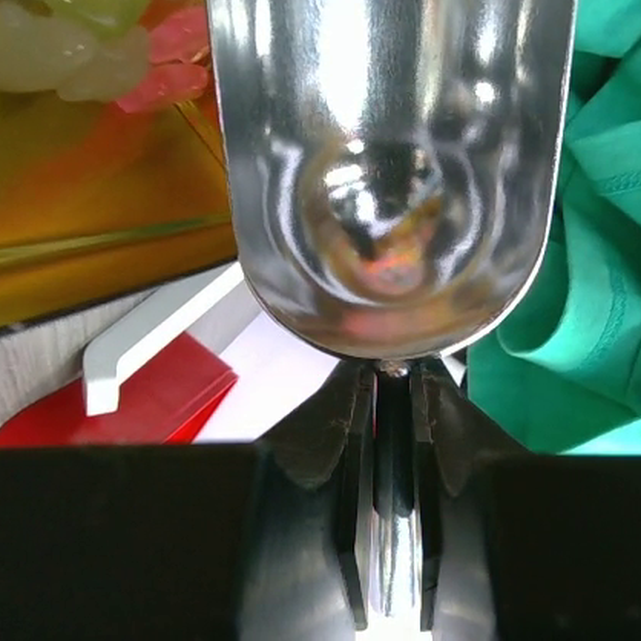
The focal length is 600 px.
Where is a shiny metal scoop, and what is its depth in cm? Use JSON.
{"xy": [391, 39], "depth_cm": 8.1}
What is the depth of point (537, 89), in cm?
8.8
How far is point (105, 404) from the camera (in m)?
0.313
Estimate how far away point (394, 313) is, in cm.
10.4
